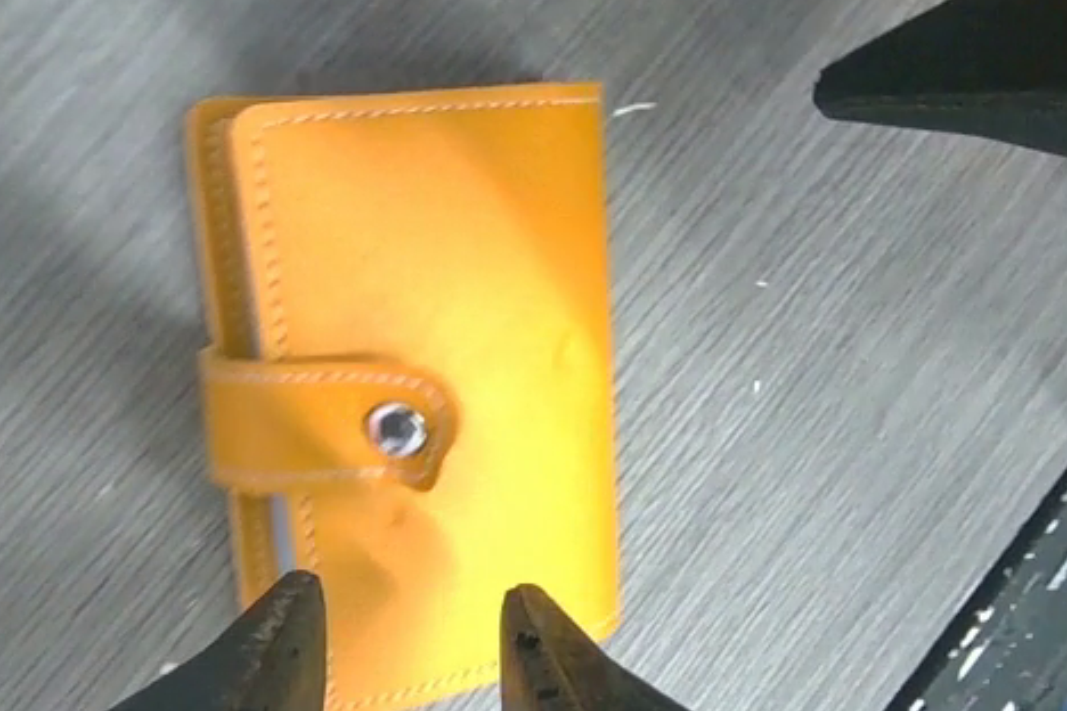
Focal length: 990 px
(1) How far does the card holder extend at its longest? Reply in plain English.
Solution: The overall length of the card holder works out to 106 millimeters.
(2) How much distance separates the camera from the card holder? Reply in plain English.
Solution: The card holder appears at a camera distance of 155 millimeters.
